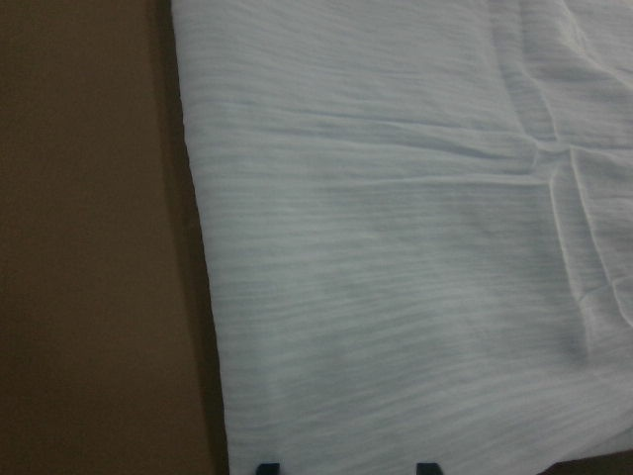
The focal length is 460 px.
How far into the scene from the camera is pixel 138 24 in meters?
0.18

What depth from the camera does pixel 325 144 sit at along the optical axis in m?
0.19

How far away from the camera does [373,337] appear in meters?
0.18

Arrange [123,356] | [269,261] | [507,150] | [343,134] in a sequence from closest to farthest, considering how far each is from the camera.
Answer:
1. [123,356]
2. [269,261]
3. [343,134]
4. [507,150]

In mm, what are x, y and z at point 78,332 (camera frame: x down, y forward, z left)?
(30, 146, 76)

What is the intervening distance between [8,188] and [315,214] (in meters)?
0.10

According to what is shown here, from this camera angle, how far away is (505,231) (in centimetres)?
21.8

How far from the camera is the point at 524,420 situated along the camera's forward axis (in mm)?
197

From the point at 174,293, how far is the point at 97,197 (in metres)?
0.04

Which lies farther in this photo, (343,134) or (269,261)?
(343,134)

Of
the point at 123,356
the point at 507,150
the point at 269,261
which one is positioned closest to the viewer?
the point at 123,356

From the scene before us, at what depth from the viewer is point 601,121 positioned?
10.43 inches

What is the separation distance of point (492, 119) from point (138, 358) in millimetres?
198

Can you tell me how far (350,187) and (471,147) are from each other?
7.3cm

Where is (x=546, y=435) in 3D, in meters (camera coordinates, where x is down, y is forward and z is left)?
(0.084, 0.197, -0.099)

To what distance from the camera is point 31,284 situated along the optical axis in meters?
0.14

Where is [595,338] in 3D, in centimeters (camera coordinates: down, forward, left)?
(4.8, 22.2, -13.5)

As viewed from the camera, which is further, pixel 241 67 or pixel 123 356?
pixel 241 67

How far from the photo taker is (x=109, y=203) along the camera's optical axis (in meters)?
0.16

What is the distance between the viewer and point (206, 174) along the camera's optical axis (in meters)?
0.17

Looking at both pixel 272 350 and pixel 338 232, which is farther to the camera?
pixel 338 232

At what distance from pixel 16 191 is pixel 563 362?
0.759ft

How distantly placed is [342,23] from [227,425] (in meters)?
0.18
